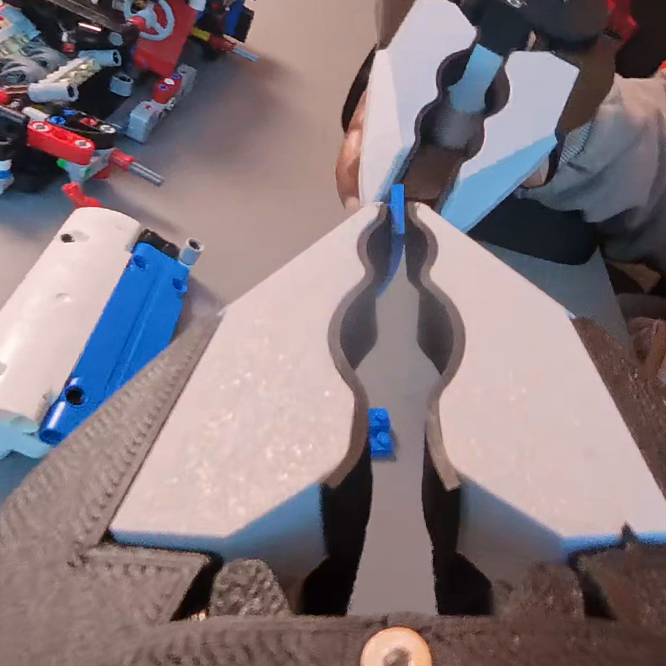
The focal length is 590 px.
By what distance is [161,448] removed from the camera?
0.260 ft

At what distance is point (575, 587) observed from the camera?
0.197 feet

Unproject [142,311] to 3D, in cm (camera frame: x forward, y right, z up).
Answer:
(21.5, -6.4, 1.1)

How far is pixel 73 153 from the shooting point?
9.33 inches

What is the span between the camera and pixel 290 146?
1.128ft

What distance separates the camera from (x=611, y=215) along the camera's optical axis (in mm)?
358

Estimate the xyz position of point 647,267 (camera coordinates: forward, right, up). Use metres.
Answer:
(0.408, 0.234, 0.052)

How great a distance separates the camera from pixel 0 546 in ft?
0.233

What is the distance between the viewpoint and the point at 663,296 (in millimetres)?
412

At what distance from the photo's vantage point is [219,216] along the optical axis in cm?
28.2

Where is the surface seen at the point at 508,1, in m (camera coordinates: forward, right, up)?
(0.201, 0.066, 0.127)

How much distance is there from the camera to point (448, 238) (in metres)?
0.113
